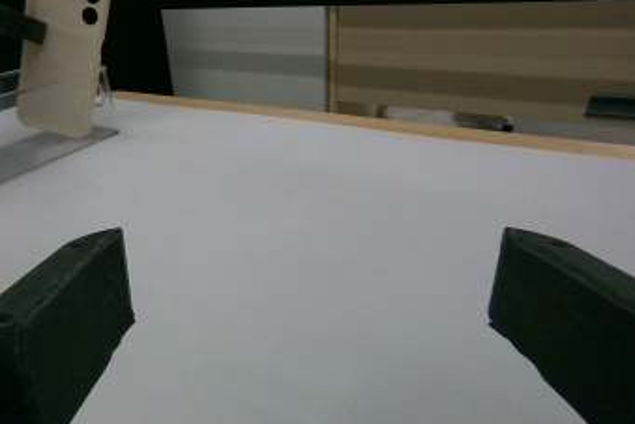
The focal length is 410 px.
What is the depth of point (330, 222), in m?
0.28
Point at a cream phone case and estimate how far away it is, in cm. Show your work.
Position in the image: (60, 64)
Edges: (23, 59), (100, 66)
Apparent size = sqrt((100 - 23)^2 + (66 - 59)^2) = 77 px
Physical size: about 8.2 cm
Depth = focal length * physical size / apparent size = 410 * 8.2 / 77 = 43.7 cm
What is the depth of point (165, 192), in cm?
33.5
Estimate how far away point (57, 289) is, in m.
0.07
